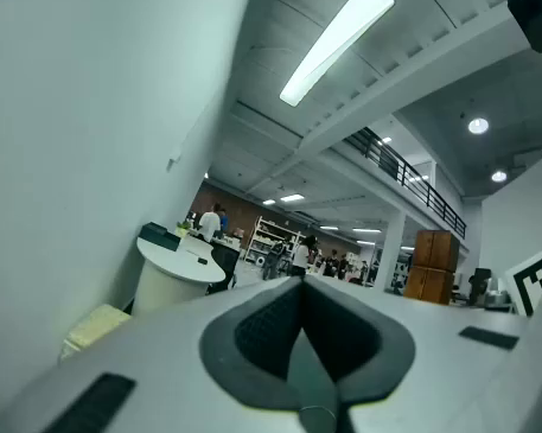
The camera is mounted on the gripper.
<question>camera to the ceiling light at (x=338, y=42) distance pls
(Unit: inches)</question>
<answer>27.8 inches</answer>
